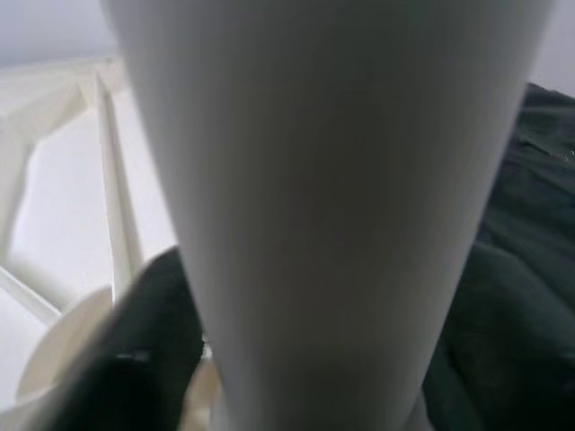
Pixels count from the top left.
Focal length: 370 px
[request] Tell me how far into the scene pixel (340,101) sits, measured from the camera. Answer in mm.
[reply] ~45 mm
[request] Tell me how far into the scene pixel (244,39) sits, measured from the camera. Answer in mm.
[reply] ~44 mm
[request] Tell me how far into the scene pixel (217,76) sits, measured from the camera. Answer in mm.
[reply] ~47 mm
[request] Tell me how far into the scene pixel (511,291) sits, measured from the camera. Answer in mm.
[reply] ~63 mm
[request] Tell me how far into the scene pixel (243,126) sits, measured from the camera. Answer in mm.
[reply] ~48 mm
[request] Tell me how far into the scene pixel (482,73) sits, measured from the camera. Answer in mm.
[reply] ~66 mm
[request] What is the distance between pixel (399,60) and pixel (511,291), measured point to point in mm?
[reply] ~45 mm
